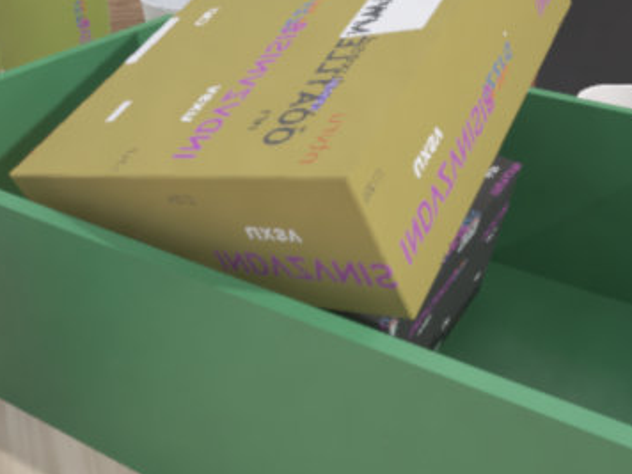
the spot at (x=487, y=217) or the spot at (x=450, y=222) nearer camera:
The spot at (x=450, y=222).
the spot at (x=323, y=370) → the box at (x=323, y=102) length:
9.2cm.
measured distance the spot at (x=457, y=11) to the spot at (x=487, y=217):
14.1cm.
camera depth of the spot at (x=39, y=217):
31.0cm.
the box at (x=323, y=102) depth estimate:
27.1cm.
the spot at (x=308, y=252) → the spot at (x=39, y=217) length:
11.6cm.
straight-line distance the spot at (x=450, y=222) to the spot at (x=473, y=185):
2.4cm.
